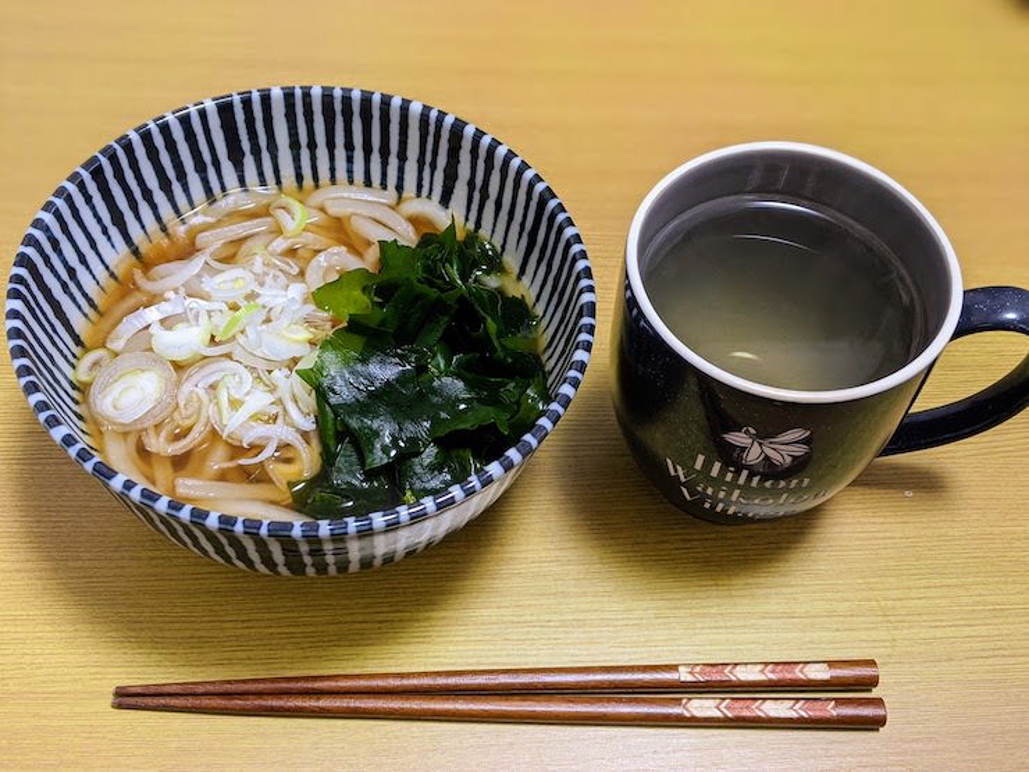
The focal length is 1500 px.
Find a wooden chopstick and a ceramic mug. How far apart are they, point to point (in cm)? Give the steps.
Wooden chopstick: pixel (536, 705), depth ≈ 39.9 cm
Ceramic mug: pixel (787, 426), depth ≈ 38.1 cm
Gap across the image ≈ 9.8 cm
Depth gap = 39.9 − 38.1 = 1.8 cm
Straight-line distance = √(gap across the image² + depth gap²) = √(9.8² + 1.8²) = 10.0 cm
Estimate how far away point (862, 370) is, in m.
0.403
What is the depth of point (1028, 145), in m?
0.566
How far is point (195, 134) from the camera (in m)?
0.457
